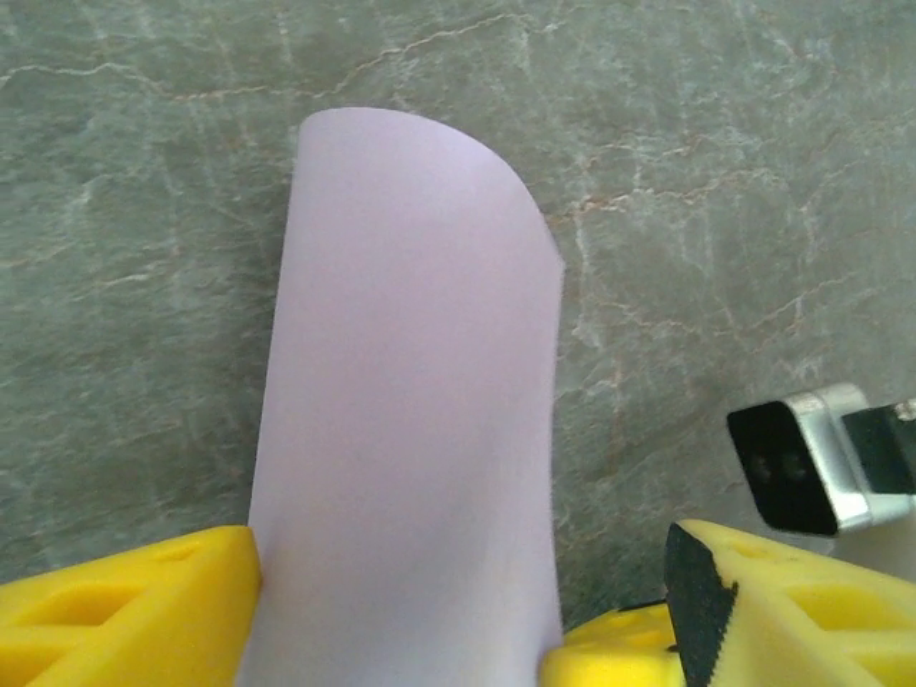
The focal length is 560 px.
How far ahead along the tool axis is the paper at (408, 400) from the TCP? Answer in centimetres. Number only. 2.5
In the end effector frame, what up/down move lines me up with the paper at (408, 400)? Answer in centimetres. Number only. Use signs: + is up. 1.4
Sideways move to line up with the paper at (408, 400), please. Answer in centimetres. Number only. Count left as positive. 1.0
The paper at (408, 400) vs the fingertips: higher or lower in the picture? higher
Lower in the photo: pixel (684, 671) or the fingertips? pixel (684, 671)
